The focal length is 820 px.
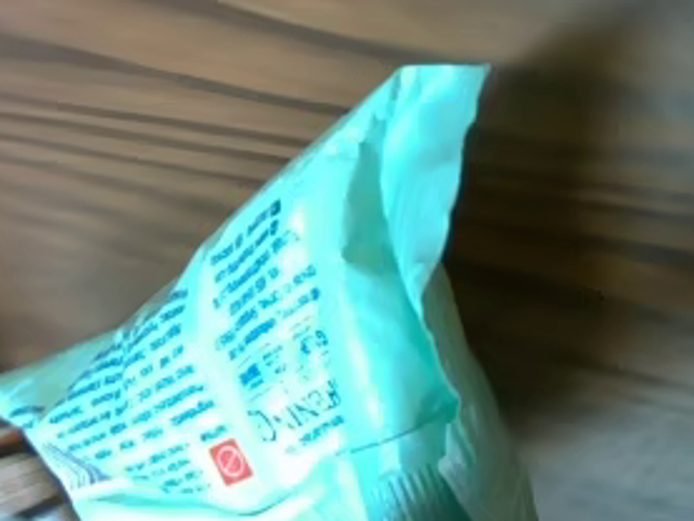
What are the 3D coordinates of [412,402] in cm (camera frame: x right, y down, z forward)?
(0.7, 1.5, 8.4)

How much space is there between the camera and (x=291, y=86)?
5.37 inches

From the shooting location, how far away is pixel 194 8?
0.142m

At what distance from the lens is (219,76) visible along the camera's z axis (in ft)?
0.472

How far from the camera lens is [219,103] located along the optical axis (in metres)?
0.146

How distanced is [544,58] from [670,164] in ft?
0.074

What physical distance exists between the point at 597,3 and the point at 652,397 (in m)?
0.057

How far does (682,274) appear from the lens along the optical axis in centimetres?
11.0

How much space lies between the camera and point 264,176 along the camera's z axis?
0.145 m

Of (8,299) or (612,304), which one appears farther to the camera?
(8,299)

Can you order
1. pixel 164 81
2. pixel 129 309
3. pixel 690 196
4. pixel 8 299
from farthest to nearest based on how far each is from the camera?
pixel 8 299, pixel 129 309, pixel 164 81, pixel 690 196

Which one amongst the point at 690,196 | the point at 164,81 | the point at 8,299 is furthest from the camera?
the point at 8,299

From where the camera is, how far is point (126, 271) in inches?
6.77

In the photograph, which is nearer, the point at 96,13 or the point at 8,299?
the point at 96,13

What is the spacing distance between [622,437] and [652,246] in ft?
0.104

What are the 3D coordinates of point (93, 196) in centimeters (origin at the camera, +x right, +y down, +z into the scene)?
(-4.9, -1.2, 17.0)

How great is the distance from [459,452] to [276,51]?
7.9 cm

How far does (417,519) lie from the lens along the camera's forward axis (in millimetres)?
81

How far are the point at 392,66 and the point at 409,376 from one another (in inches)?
2.30

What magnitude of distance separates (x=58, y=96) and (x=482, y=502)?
0.399 feet

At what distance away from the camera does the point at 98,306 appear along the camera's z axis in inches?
7.08

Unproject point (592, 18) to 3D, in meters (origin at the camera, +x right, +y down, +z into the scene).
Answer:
(0.033, -0.032, 0.107)

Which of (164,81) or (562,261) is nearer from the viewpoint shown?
(562,261)
